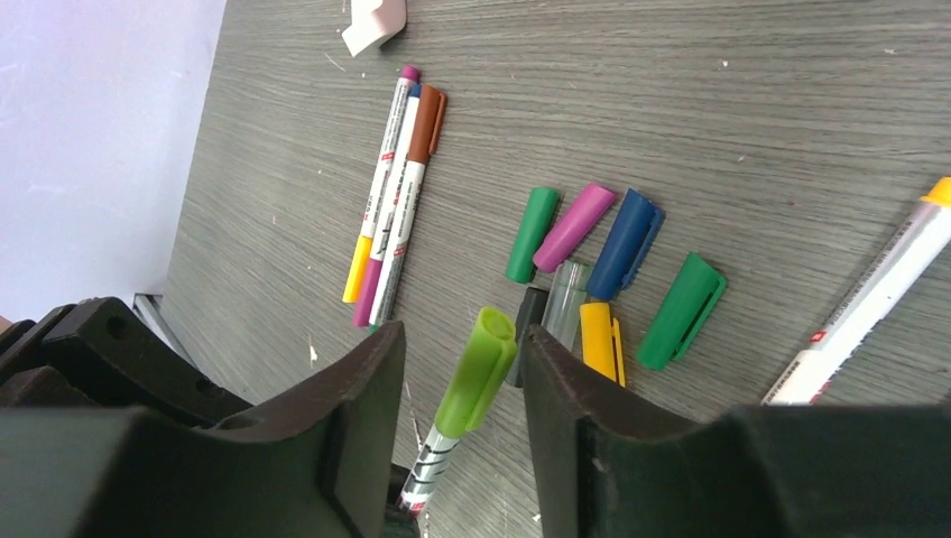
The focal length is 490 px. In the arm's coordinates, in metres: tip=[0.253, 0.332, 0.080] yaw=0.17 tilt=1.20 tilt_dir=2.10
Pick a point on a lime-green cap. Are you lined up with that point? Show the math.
Lime-green cap: at (487, 358)
Spot straight below the gripper: (570, 342)
Offset right in the picture ≈ 0.018 m (measured in the arm's xy plane; from this camera angle, the point appears left of the landing spot)
Offset up in the picture ≈ -0.008 m
Picture right, in the arm's axes = (cos(yaw), sin(yaw)) = (cos(0.17), sin(0.17)) = (0.986, 0.169)
Picture up, in the arm's axes = (-sin(yaw), cos(yaw)) = (-0.169, 0.986)
Move = offset right * picture right + offset up * picture up = 0.018 * (0.986, 0.169) + (-0.008) * (-0.169, 0.986) = (0.019, -0.005) m
Target = tip + move = (0.253, 0.332) + (0.019, -0.005) = (0.272, 0.327) m
Distance to move = sqrt(0.019^2 + (-0.005)^2) = 0.01965 m
Lined up (within 0.02 m)? 0.01965 < 0.02, so yes
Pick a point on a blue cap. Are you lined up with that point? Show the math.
Blue cap: at (635, 229)
Spot straight below the gripper: (570, 342)
Offset right in the picture ≈ 0.034 m
Offset up in the picture ≈ 0.038 m
Picture right, in the arm's axes = (cos(yaw), sin(yaw)) = (cos(0.17), sin(0.17)) = (0.986, 0.169)
Picture up, in the arm's axes = (-sin(yaw), cos(yaw)) = (-0.169, 0.986)
Move = offset right * picture right + offset up * picture up = 0.034 * (0.986, 0.169) + 0.038 * (-0.169, 0.986) = (0.027, 0.043) m
Target = tip + move = (0.253, 0.332) + (0.027, 0.043) = (0.280, 0.375) m
Distance to move = sqrt(0.027^2 + 0.043^2) = 0.051 m
Lined up (within 0.02 m)? 0.051 >= 0.02, so no
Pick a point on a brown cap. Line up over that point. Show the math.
Brown cap: at (427, 128)
Spot straight below the gripper: (570, 342)
Offset right in the picture ≈ -0.073 m
Offset up in the picture ≈ 0.114 m
Picture right, in the arm's axes = (cos(yaw), sin(yaw)) = (cos(0.17), sin(0.17)) = (0.986, 0.169)
Picture up, in the arm's axes = (-sin(yaw), cos(yaw)) = (-0.169, 0.986)
Move = offset right * picture right + offset up * picture up = -0.073 * (0.986, 0.169) + 0.114 * (-0.169, 0.986) = (-0.091, 0.100) m
Target = tip + move = (0.253, 0.332) + (-0.091, 0.100) = (0.162, 0.432) m
Distance to move = sqrt((-0.091)^2 + 0.100^2) = 0.135 m
Lined up to begin with (within 0.02 m)? 0.135 >= 0.02, so no
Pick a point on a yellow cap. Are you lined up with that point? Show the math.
Yellow cap: at (365, 243)
Spot straight below the gripper: (570, 342)
Offset right in the picture ≈ -0.125 m
Offset up in the picture ≈ 0.060 m
Picture right, in the arm's axes = (cos(yaw), sin(yaw)) = (cos(0.17), sin(0.17)) = (0.986, 0.169)
Picture up, in the arm's axes = (-sin(yaw), cos(yaw)) = (-0.169, 0.986)
Move = offset right * picture right + offset up * picture up = -0.125 * (0.986, 0.169) + 0.060 * (-0.169, 0.986) = (-0.133, 0.038) m
Target = tip + move = (0.253, 0.332) + (-0.133, 0.038) = (0.120, 0.370) m
Distance to move = sqrt((-0.133)^2 + 0.038^2) = 0.138 m
Lined up (within 0.02 m)? 0.138 >= 0.02, so no
